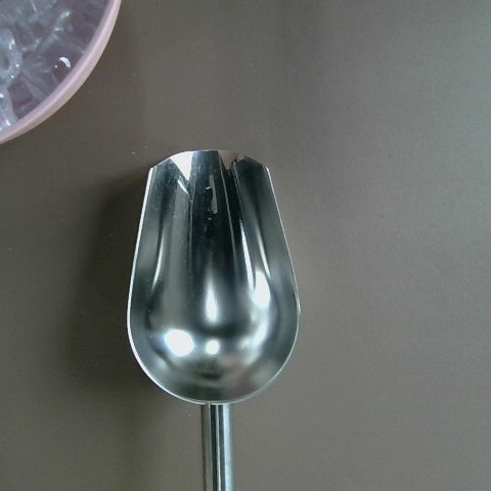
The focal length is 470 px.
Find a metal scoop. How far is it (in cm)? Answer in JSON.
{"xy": [213, 302], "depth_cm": 28.5}
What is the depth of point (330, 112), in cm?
29.7
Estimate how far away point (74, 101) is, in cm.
29.5
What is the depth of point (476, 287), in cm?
31.1
